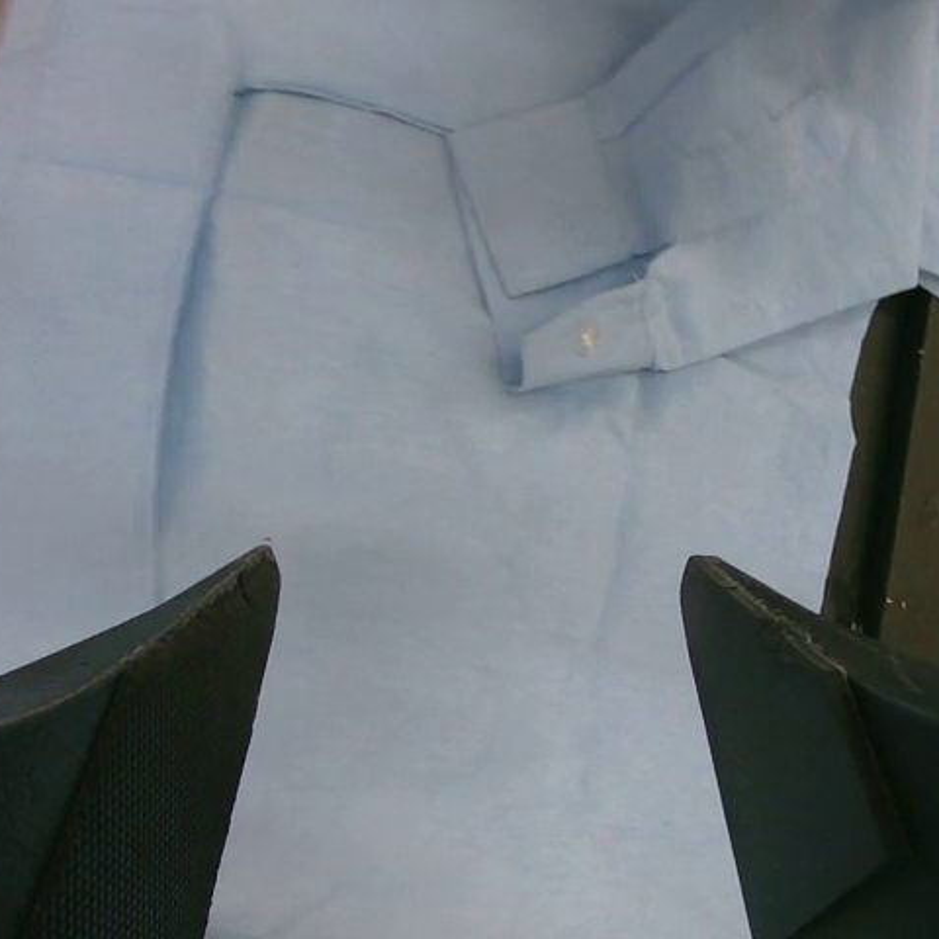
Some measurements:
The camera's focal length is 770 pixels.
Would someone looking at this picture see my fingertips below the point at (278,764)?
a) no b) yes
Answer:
a
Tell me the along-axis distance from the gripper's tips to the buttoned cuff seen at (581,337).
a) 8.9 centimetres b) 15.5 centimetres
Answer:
b
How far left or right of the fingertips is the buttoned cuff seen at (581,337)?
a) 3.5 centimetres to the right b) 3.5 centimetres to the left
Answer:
a
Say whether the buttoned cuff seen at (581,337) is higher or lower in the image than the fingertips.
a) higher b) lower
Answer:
a
